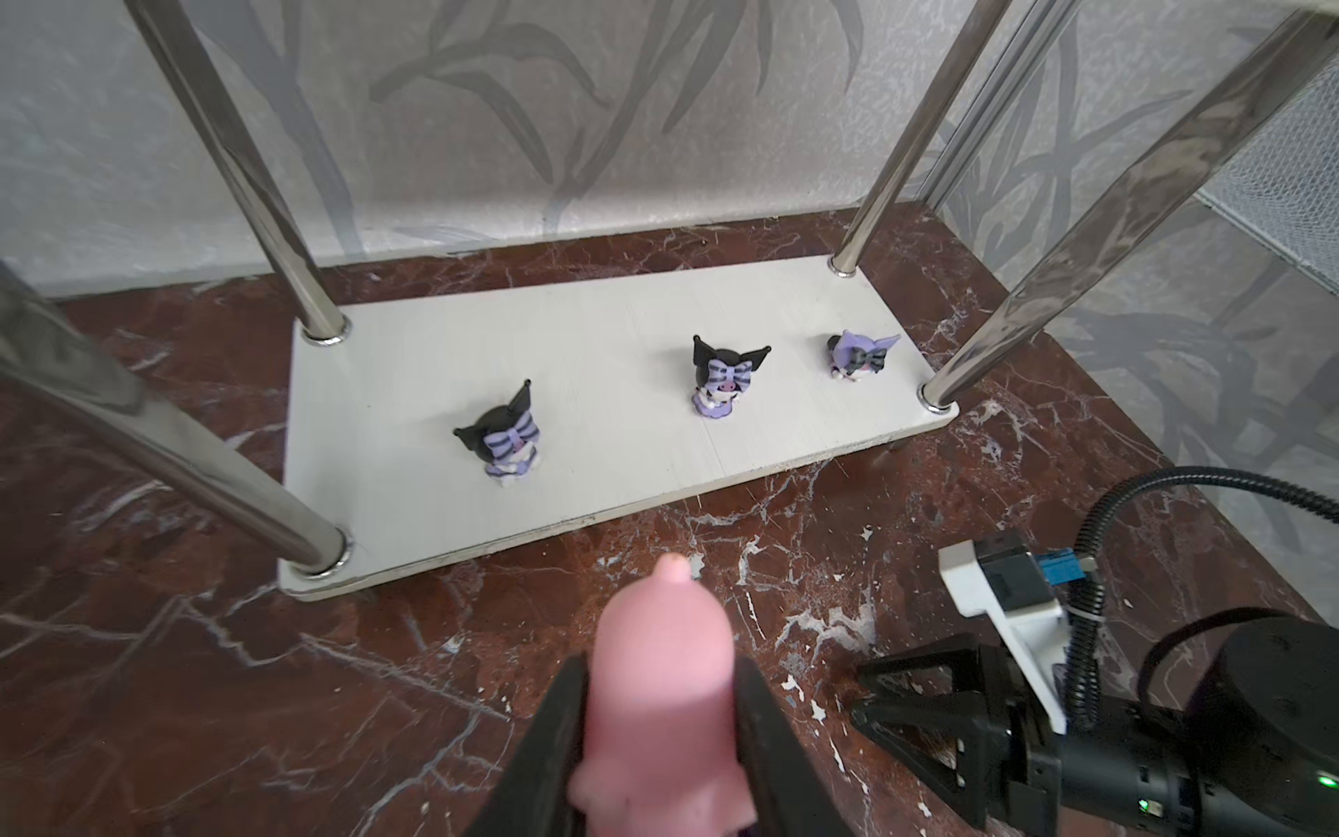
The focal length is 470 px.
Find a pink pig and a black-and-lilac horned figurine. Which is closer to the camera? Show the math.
Pink pig: at (657, 780), depth ≈ 7.5 cm
Black-and-lilac horned figurine: at (499, 437), depth ≈ 26.2 cm
Comparison: 7.5 < 26.2
Closer: pink pig
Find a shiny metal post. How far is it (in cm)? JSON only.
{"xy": [230, 132], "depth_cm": 23.0}
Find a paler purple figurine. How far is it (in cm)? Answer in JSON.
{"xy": [858, 353], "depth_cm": 36.6}
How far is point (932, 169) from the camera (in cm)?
72.3
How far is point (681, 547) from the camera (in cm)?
37.0
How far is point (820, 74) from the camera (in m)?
0.54
